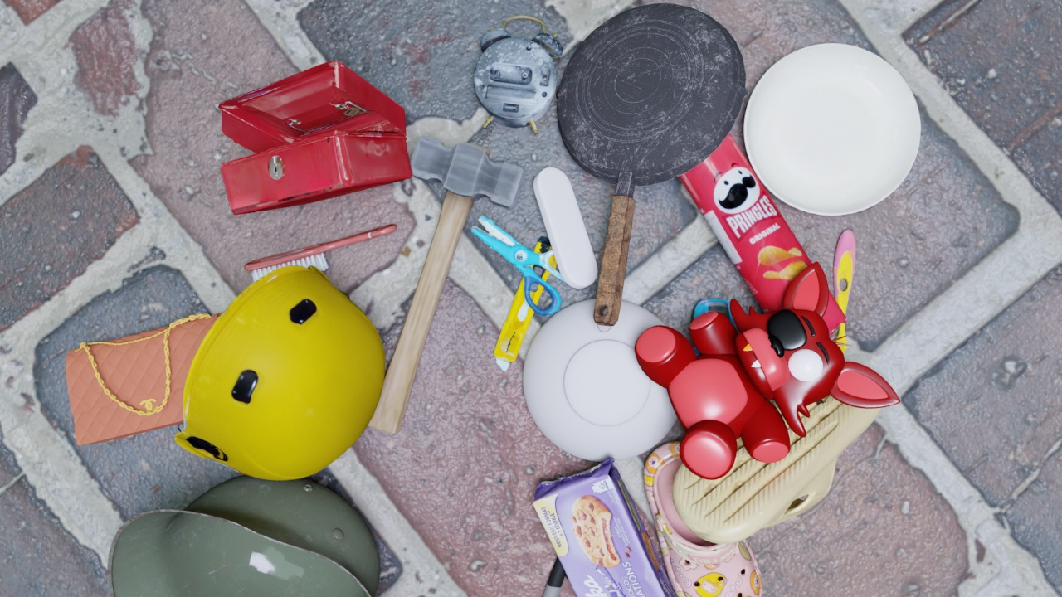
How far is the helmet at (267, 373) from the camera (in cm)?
73.1
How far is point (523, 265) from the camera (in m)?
0.799
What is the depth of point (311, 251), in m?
0.821
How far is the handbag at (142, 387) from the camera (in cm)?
82.9
